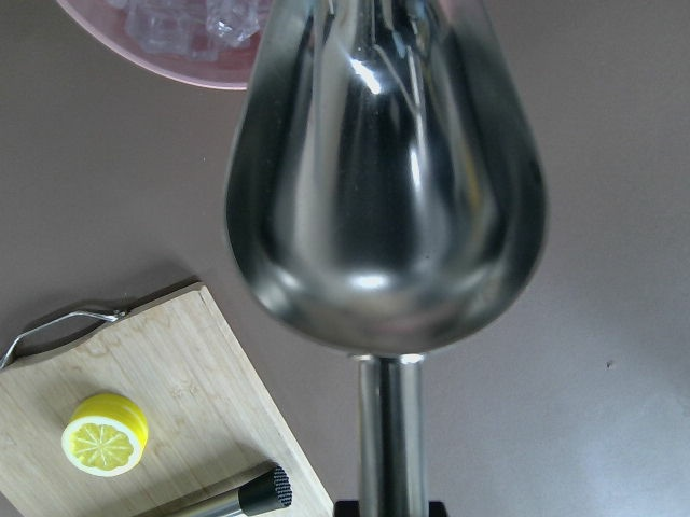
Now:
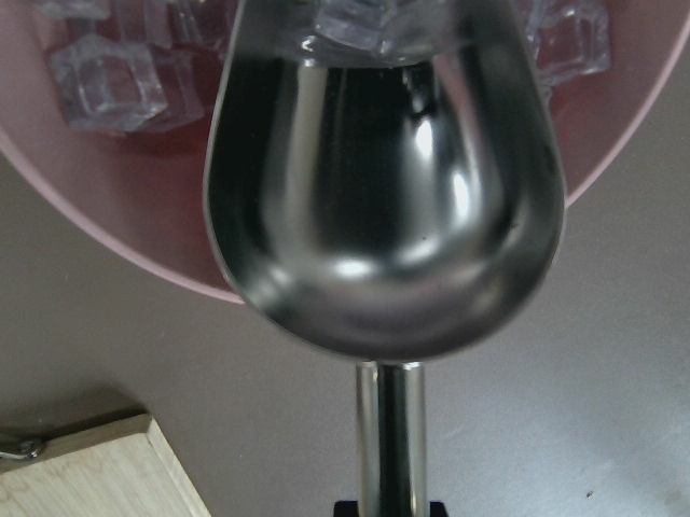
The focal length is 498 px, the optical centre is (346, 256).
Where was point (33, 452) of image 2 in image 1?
[122, 313]
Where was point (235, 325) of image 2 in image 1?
hidden
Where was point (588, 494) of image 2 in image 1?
[608, 365]
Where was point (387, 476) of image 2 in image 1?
on the gripper
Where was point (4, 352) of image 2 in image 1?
[97, 234]
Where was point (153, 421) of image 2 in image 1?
[205, 286]
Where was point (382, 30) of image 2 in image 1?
out of view
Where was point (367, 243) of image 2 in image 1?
moved
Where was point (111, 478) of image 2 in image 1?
[177, 333]
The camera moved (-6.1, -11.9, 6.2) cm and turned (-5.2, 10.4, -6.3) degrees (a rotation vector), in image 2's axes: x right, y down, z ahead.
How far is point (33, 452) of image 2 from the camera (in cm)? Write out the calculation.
Same point in image 1: (122, 313)
Lens distortion: small
Without the rotation = (122, 313) rotated by (5.2, -10.4, 6.3) degrees = (1, 238)
Parallax in y = 238 - 452 = -214 px
Pixels from centre = 238 - 256 = -18 px
Depth = (focal length * move down - pixels from centre * move ahead) / parallax = (498 * (-11.9) - (-18) * 6.2) / (-214) = (-5926.2 - (-111.6)) / (-214) = -5814.6 / (-214) = 27.2 cm
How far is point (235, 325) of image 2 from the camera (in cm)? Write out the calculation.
Same point in image 1: hidden, so can't triangulate
Depth by eye ~ 27.2 cm
